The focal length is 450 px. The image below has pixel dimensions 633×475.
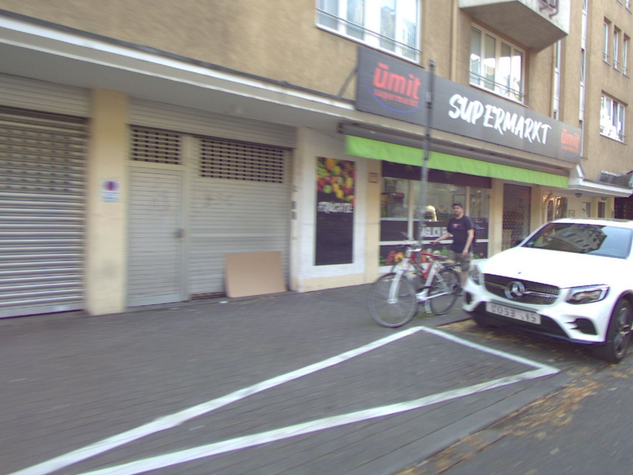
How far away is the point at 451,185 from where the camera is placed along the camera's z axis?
13849 mm

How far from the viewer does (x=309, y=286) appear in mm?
8479

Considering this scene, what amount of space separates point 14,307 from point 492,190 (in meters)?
11.1

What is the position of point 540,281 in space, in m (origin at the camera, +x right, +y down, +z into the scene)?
(2.61, 0.49, 5.00)

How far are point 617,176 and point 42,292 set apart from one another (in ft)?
60.2

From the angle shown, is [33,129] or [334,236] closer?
[33,129]

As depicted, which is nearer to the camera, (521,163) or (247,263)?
(247,263)

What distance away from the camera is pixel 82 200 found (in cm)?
652

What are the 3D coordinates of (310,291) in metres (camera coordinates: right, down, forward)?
(-0.10, 0.96, 8.32)

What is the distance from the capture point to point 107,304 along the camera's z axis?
21.1 ft

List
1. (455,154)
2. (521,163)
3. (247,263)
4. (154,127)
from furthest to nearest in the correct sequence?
(521,163)
(455,154)
(247,263)
(154,127)

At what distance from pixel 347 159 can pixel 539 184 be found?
8301mm

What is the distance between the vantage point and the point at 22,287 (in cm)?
620

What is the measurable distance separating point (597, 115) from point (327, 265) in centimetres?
1373

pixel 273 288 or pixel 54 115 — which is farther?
pixel 273 288

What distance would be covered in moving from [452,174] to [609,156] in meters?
10.2

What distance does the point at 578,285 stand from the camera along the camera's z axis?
4.78 meters

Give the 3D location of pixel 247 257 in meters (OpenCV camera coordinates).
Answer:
(-1.23, 0.34, 8.15)

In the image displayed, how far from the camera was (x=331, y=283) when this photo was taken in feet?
28.8

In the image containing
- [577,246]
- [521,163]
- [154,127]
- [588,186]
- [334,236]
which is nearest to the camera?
[577,246]

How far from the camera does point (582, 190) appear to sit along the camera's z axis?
47.7 ft

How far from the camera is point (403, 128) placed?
27.3 feet

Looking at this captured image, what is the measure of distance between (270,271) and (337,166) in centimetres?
235
